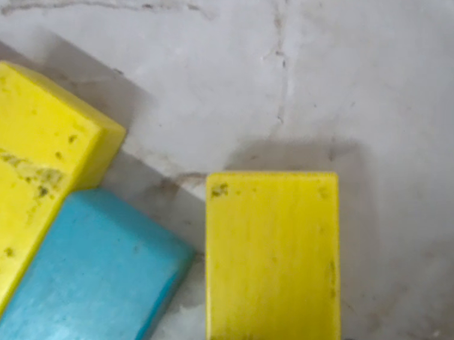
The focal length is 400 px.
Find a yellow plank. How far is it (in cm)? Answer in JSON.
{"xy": [273, 215], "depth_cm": 8.5}
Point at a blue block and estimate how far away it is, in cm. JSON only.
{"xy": [105, 272], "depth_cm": 8.7}
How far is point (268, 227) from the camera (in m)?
0.09
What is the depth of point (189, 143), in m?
0.10
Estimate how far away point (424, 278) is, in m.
0.10
